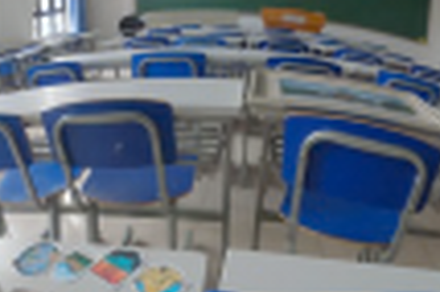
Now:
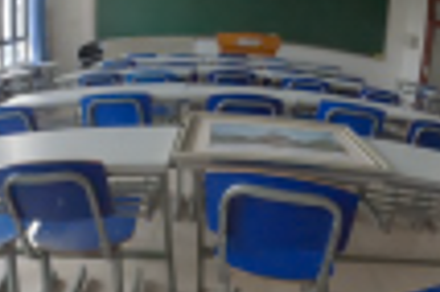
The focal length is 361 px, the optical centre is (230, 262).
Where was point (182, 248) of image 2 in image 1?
[237, 213]
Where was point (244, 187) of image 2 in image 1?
[327, 133]
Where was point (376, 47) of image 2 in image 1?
[419, 31]
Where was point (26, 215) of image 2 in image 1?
[77, 163]
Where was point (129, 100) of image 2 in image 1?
[183, 59]
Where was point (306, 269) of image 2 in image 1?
[380, 230]
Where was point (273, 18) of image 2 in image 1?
out of view
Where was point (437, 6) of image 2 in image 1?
out of view
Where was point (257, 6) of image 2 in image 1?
out of view
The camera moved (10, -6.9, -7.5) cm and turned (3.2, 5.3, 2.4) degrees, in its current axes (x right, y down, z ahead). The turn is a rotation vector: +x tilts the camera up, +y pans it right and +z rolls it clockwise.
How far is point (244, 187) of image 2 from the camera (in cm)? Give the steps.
In image 1: (327, 133)
Lens distortion: too large to triangulate
Depth by eye ~ 84.3 cm
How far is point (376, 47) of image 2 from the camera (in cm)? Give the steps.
In image 1: (419, 31)
Lens distortion: too large to triangulate
Depth by eye ~ 579.9 cm
